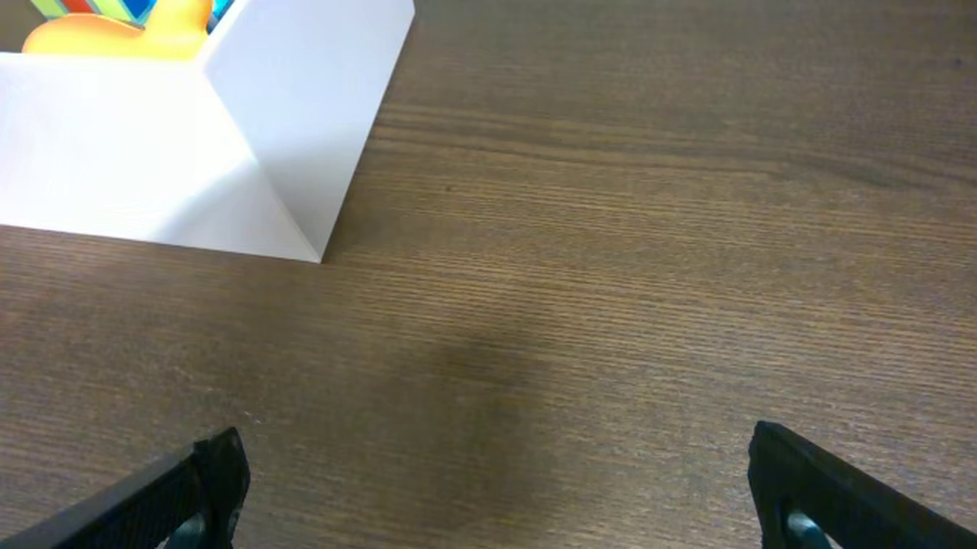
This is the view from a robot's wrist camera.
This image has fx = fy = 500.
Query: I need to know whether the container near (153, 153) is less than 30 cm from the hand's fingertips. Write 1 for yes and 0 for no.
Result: 1
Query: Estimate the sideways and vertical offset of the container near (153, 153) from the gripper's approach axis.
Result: left by 11.7 cm, then up by 3.8 cm
